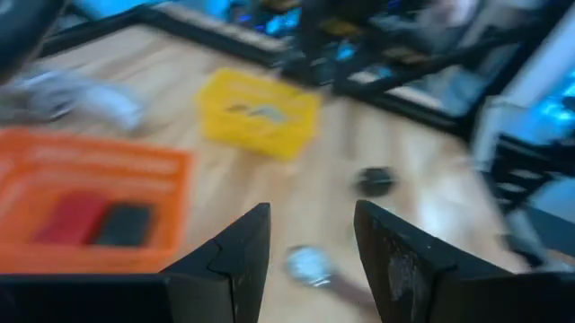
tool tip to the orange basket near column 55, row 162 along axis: 14.6 cm.
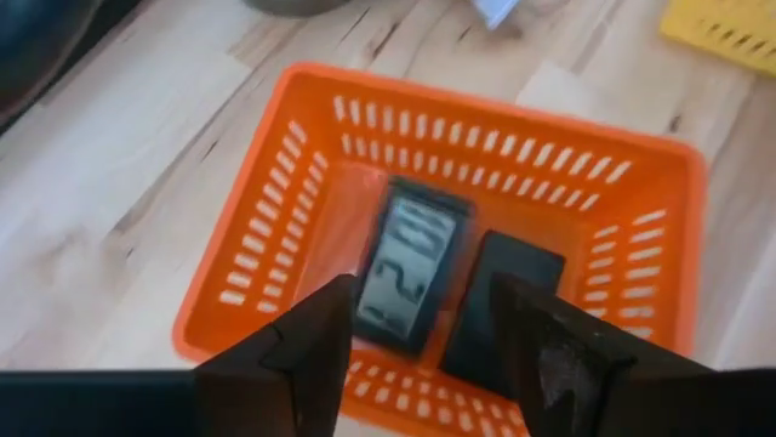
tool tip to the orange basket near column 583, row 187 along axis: 6.1 cm.
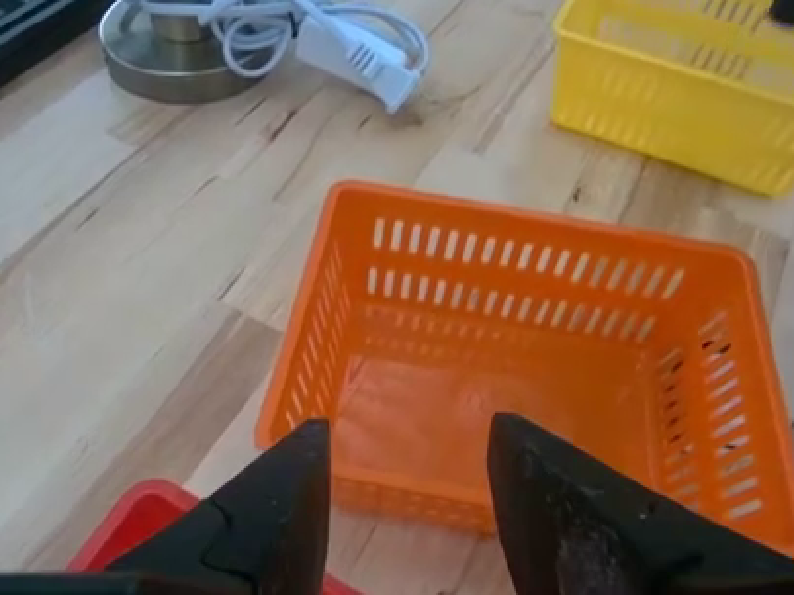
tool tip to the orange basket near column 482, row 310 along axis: 14.9 cm.
